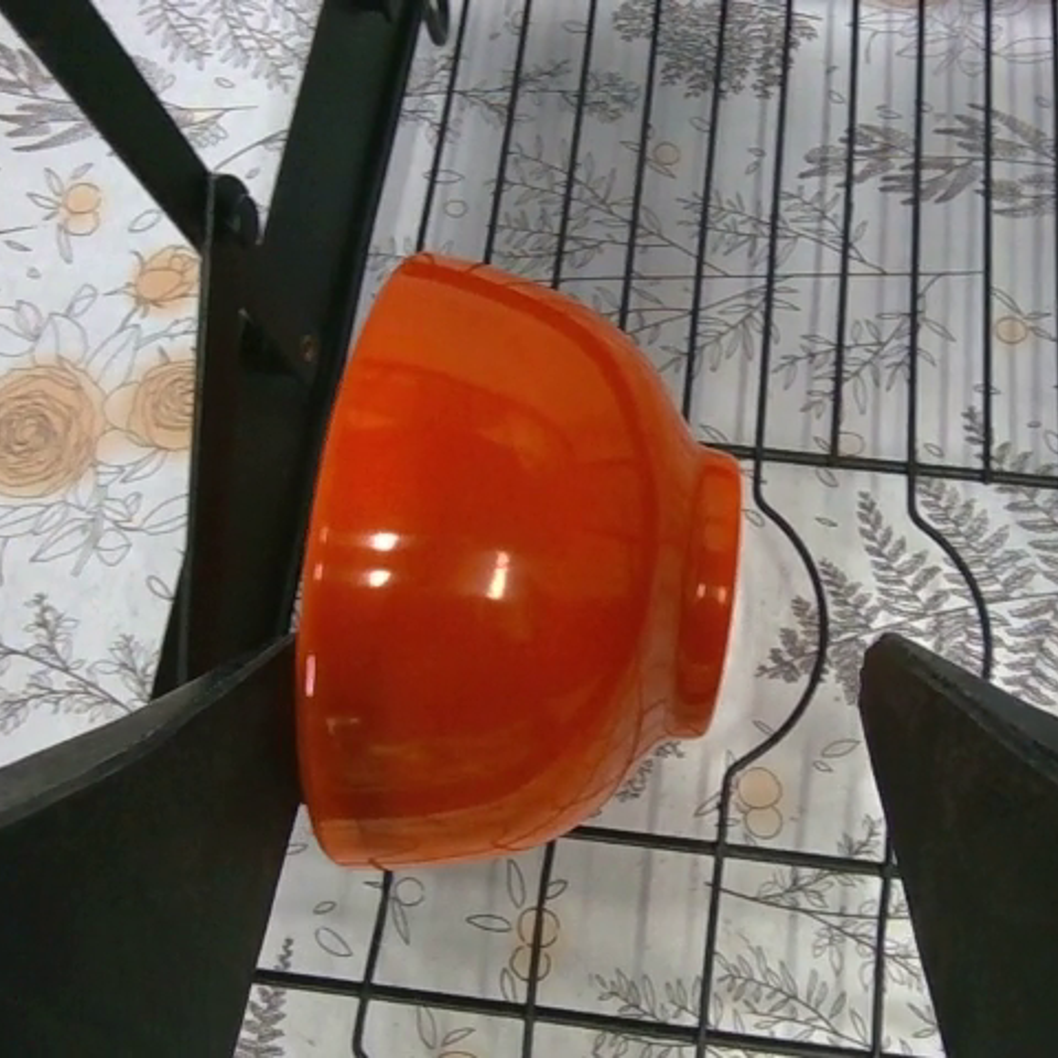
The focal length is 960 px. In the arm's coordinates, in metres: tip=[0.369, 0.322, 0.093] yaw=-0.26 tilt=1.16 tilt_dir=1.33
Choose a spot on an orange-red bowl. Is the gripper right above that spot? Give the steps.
Orange-red bowl: at (508, 563)
Spot straight below the gripper: (585, 656)
Error right in the image ≈ -0.008 m
Error up in the image ≈ 0.008 m
Image right, in the arm's axes = (cos(yaw), sin(yaw)) = (cos(-0.26), sin(-0.26)) = (0.966, -0.257)
Image up, in the arm's axes = (-sin(yaw), cos(yaw)) = (0.257, 0.966)
Move = error right * image right + error up * image up = -0.008 * (0.966, -0.257) + 0.008 * (0.257, 0.966) = (-0.006, 0.010) m
New position = tip + move = (0.369, 0.322) + (-0.006, 0.010) = (0.363, 0.332) m
Length of the move = sqrt((-0.006)^2 + 0.010^2) = 0.012 m
Lined up (within 0.02 m)? 0.012 < 0.02, so yes
